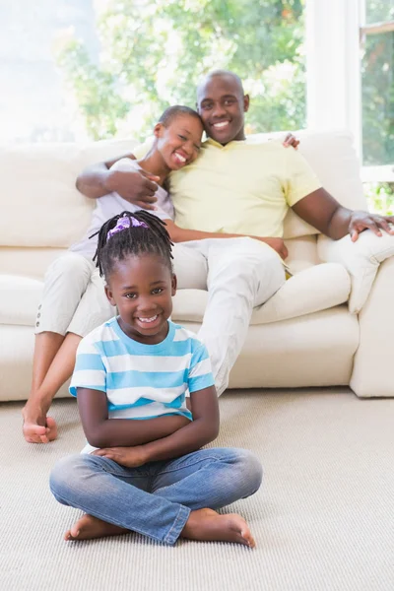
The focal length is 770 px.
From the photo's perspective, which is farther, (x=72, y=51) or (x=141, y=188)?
(x=72, y=51)

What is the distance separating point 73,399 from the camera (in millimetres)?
2408

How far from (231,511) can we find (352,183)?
5.00 feet

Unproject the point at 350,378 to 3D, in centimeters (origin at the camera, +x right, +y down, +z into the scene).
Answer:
(47, 26, 236)

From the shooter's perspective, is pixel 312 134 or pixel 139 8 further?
pixel 139 8

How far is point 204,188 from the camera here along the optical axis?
8.39ft

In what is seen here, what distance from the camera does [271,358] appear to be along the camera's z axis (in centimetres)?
228

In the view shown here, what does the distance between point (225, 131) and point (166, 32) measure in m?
1.51

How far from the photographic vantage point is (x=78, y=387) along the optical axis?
1.48 meters

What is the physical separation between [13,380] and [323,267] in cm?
100

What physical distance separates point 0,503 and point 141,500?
40 cm

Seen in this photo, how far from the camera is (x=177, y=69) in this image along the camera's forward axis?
388 cm

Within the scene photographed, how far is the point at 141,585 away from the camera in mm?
1229

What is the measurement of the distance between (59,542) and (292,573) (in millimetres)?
434

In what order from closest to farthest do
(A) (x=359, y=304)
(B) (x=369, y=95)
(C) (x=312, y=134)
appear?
(A) (x=359, y=304), (C) (x=312, y=134), (B) (x=369, y=95)

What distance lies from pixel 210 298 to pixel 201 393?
648 millimetres

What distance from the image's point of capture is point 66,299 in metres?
2.13

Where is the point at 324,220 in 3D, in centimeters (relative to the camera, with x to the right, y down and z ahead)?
(43, -25, 255)

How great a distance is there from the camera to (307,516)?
1.49 m

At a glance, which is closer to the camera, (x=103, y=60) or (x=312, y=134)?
(x=312, y=134)

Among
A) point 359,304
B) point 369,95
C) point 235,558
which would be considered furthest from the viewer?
point 369,95

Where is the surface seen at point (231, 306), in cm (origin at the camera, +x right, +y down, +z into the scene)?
(9, 3, 205)

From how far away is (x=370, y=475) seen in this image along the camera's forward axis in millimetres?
1700
